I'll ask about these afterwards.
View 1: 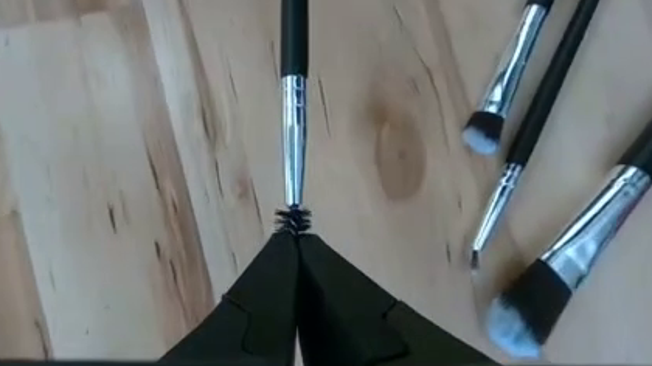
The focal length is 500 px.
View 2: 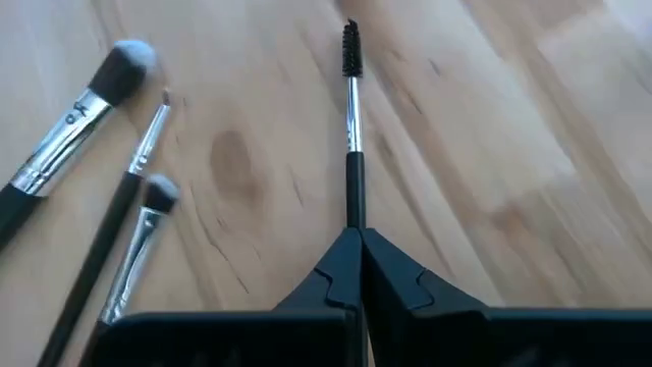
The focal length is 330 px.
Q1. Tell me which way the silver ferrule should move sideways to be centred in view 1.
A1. left

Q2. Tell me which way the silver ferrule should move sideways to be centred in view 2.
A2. right

